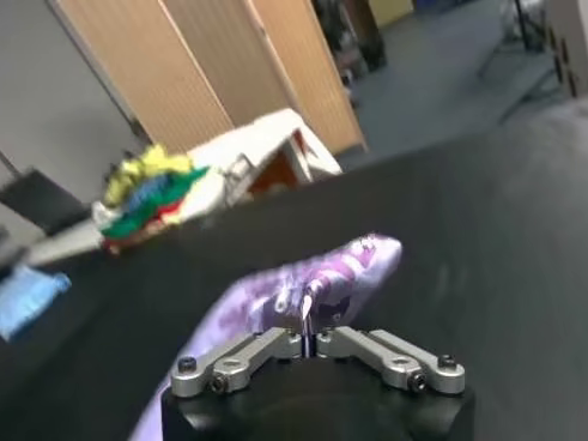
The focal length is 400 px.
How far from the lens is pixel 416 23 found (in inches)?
230.01

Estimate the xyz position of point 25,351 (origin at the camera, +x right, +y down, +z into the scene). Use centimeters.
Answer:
(-48.3, 23.6, 68.7)

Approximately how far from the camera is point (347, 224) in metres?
0.48

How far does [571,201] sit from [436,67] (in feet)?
12.34

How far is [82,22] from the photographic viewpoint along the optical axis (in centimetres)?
209.2

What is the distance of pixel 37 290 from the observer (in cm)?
88.4

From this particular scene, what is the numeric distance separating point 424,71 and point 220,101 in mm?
2220

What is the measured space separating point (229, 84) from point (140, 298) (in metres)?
1.95

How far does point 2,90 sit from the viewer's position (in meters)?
3.33

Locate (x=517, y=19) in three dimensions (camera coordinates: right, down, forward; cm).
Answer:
(163.8, -146.7, 292.1)

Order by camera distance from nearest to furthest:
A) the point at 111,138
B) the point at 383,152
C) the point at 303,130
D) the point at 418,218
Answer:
the point at 418,218, the point at 303,130, the point at 383,152, the point at 111,138

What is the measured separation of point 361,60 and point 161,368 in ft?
16.28

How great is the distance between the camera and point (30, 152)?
11.123ft

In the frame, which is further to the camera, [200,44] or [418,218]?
[200,44]

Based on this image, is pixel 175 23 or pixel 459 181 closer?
pixel 459 181

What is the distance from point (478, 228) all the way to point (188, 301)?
0.37 meters

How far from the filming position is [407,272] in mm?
360

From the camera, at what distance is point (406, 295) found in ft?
1.11

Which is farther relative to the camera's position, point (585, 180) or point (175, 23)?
point (175, 23)

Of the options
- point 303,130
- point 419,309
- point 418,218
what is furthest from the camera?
point 303,130

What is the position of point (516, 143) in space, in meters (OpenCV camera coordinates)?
(0.245, -0.085, 0.439)

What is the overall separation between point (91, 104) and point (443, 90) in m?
3.31

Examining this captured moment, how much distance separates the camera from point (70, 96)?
12.370ft
